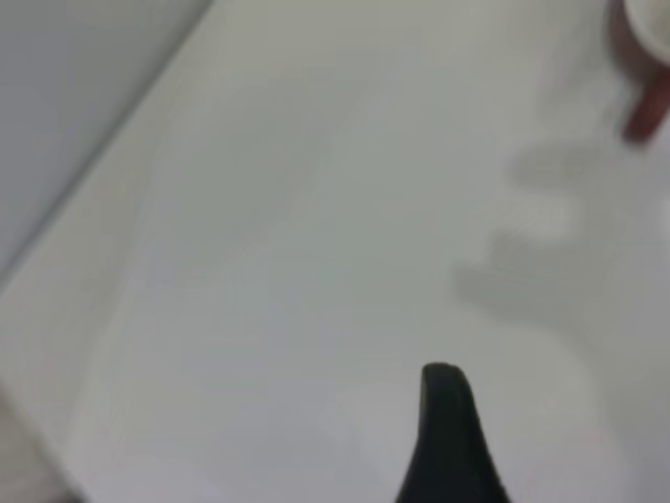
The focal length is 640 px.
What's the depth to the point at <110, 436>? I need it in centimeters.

59.8 cm.

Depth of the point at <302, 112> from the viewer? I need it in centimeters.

49.5 cm.

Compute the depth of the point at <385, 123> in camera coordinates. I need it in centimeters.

47.1 cm.

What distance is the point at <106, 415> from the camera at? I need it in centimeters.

59.7 cm.

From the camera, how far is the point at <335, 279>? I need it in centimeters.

49.8 cm.

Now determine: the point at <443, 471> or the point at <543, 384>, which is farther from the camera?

The point at <543, 384>.

